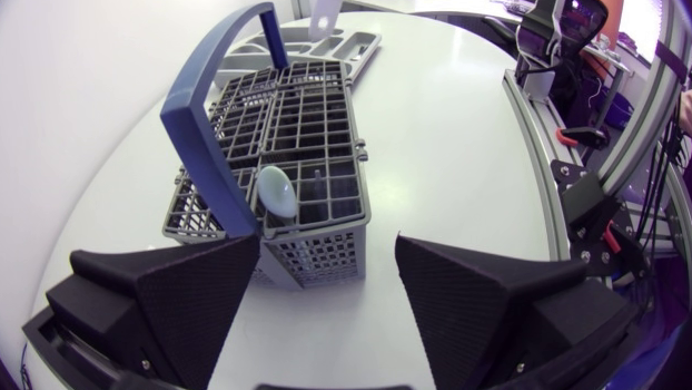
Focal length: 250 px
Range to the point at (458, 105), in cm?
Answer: 39.2
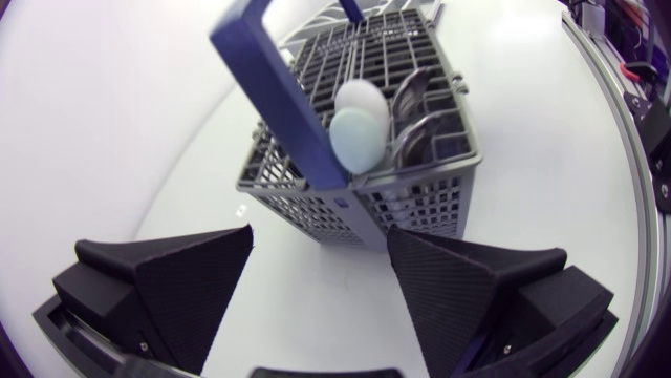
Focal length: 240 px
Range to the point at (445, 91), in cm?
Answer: 11.8
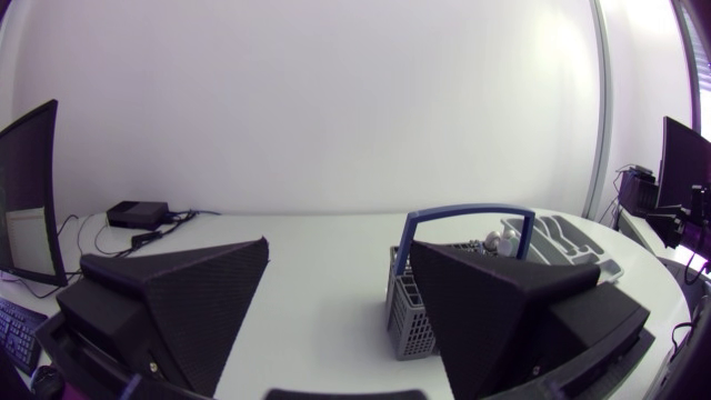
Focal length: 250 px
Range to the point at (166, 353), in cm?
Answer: 3.5
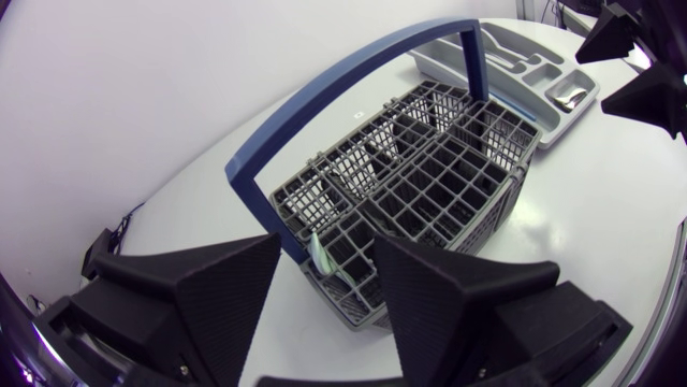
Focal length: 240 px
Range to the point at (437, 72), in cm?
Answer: 40.5
